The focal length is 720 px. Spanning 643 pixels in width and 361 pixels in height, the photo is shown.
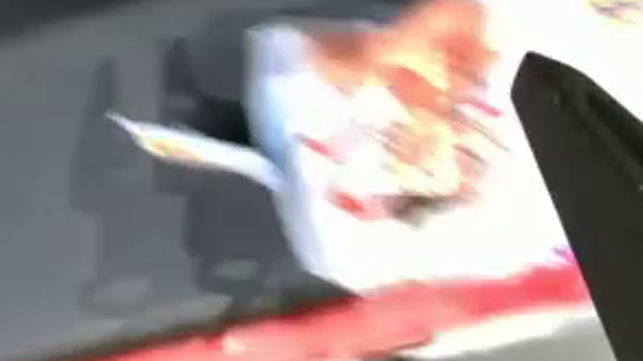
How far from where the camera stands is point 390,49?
193 millimetres

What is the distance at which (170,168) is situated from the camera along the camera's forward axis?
0.292m

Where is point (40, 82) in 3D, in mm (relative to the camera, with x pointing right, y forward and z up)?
(-122, 301, 42)

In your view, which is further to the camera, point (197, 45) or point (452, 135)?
point (197, 45)

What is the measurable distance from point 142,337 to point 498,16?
0.573 feet

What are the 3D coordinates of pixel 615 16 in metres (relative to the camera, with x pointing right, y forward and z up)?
(0.073, 0.198, 0.042)

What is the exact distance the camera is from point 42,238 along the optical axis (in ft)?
0.940

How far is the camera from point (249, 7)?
1.010 ft

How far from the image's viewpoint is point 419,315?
0.287 meters

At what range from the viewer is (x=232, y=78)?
301mm

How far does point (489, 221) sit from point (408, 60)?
0.045 metres

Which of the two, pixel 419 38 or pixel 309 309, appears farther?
pixel 309 309

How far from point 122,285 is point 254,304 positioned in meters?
0.052

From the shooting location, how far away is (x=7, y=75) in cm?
30.2

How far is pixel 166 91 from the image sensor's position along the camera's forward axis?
30.0 centimetres

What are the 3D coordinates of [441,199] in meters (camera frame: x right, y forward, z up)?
(0.028, 0.191, -0.004)

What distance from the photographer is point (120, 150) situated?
0.965ft

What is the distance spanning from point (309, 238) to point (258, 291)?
0.295 ft

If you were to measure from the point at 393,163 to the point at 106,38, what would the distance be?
0.559ft

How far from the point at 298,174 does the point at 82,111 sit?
147 millimetres
